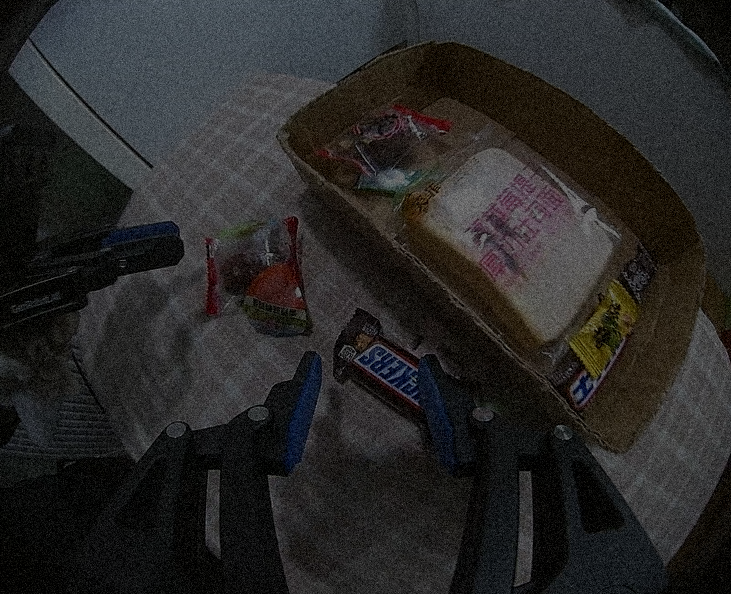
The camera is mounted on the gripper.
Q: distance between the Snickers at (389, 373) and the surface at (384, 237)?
approx. 69 mm
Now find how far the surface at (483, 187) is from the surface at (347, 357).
approx. 118 mm
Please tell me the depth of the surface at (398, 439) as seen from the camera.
approx. 144 mm
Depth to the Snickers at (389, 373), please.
approx. 139 mm
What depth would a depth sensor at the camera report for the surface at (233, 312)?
approx. 185 mm
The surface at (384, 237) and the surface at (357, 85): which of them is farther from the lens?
the surface at (357, 85)
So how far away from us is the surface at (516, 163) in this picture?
approx. 130 mm
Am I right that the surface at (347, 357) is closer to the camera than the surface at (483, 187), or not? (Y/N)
N
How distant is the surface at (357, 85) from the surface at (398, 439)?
approx. 231 mm
